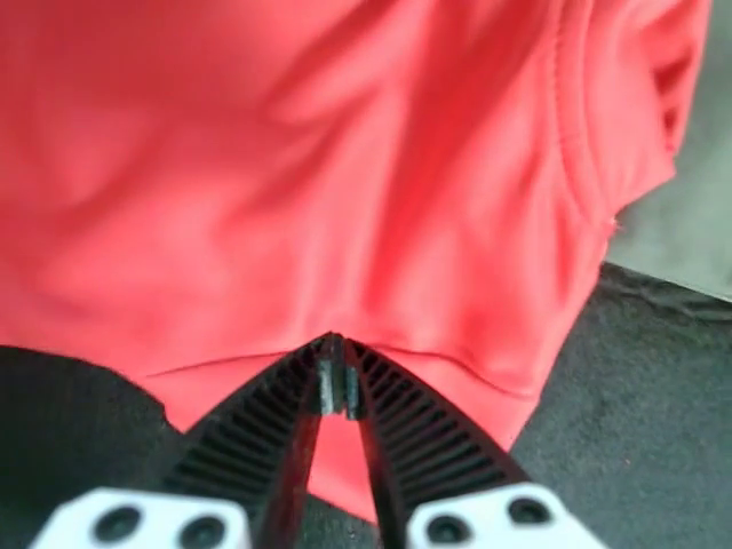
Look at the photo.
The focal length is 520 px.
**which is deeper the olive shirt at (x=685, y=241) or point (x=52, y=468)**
point (x=52, y=468)

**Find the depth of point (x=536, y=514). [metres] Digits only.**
0.078

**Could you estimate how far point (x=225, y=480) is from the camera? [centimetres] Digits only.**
8.3

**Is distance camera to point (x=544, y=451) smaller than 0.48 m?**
yep

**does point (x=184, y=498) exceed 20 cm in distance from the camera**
nope

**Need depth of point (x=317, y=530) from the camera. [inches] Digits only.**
8.6

